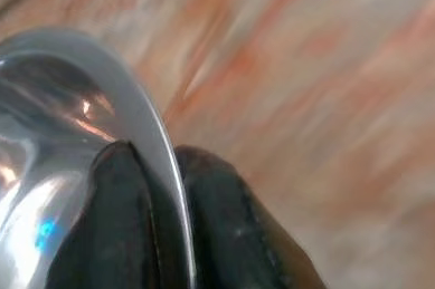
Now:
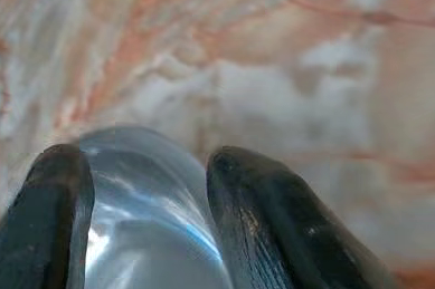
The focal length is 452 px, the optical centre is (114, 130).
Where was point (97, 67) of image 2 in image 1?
hidden
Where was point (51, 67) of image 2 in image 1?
hidden
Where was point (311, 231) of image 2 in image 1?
on the gripper
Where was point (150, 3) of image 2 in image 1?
[182, 121]
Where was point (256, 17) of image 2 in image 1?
[291, 177]
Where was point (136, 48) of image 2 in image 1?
hidden
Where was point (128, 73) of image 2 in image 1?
hidden
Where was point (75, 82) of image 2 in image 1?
hidden
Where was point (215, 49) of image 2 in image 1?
hidden
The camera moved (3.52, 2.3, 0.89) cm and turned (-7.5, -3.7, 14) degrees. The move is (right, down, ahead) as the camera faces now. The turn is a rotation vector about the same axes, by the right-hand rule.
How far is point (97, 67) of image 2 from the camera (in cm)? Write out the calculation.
Match in image 1: hidden, so can't triangulate
Depth ≈ 32.3 cm
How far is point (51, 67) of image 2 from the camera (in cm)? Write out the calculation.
Match in image 1: hidden, so can't triangulate
Depth ≈ 40.6 cm
